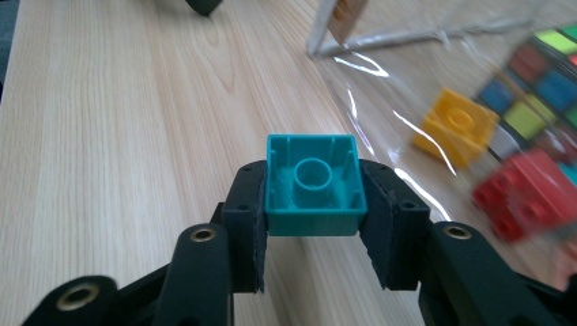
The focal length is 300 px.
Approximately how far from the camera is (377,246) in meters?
0.078

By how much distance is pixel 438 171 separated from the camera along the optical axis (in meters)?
0.160

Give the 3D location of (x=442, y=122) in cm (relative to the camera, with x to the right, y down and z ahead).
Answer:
(7.9, -2.1, 15.1)

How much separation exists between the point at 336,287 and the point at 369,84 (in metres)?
0.130

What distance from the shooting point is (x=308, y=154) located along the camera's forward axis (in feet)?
0.314

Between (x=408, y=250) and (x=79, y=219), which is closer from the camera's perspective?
(x=408, y=250)

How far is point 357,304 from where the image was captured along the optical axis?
121 mm

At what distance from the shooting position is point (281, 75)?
195mm

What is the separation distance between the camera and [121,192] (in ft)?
0.463

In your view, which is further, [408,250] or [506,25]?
[506,25]

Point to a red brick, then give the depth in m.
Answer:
(523, 194), 0.126 m

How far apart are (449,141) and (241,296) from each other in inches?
4.87

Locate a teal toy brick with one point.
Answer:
(313, 185)

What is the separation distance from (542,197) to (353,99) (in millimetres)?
106

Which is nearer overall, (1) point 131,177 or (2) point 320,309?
(2) point 320,309

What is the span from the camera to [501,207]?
0.447ft

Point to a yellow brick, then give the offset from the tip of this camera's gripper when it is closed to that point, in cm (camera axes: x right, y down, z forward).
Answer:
[457,125], offset (7.8, -2.6, 3.9)

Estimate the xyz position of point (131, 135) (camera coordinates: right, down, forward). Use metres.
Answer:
(-0.085, -0.015, 0.160)

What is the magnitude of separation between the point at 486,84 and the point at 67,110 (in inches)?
9.13

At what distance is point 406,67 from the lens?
0.207 metres
